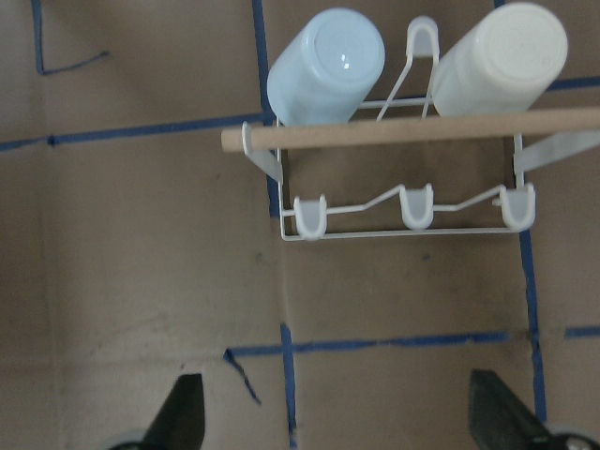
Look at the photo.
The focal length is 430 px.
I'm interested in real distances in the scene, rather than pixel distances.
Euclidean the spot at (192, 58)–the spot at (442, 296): 34.8 centimeters
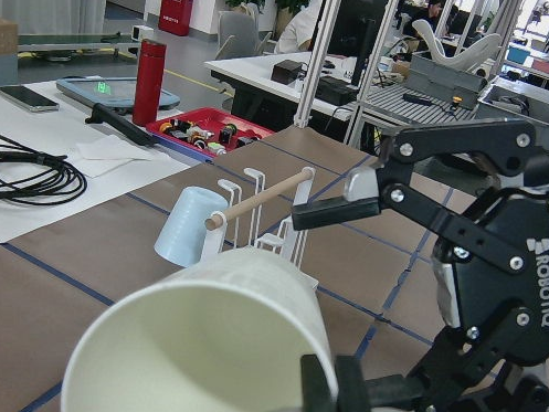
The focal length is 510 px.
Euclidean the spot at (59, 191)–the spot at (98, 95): 52.1 centimeters
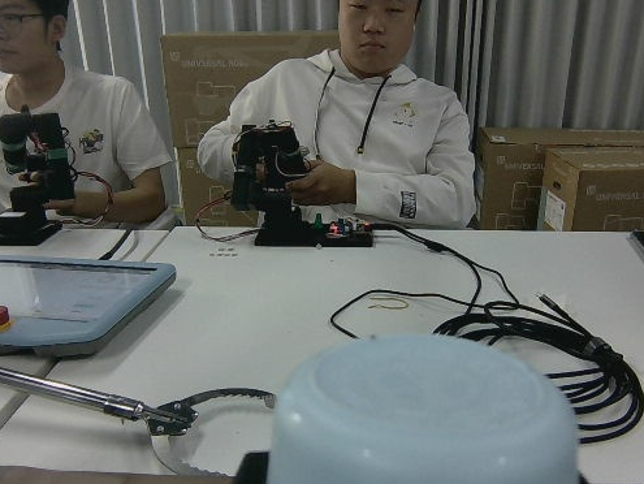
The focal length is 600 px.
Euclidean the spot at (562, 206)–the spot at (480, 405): 258.9 centimeters
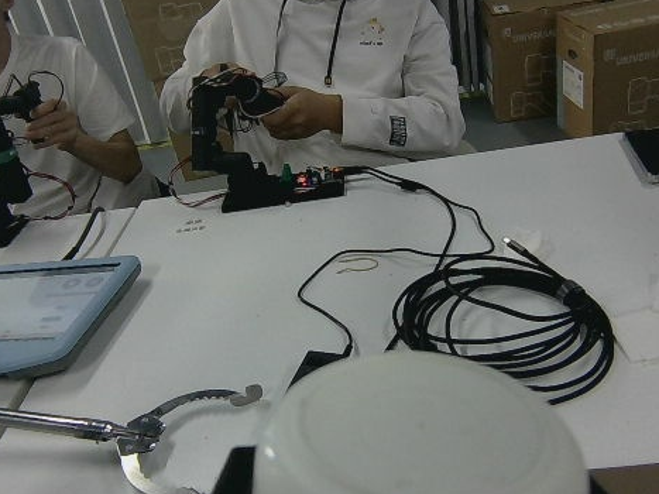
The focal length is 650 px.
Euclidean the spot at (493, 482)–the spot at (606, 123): 257.2 centimeters
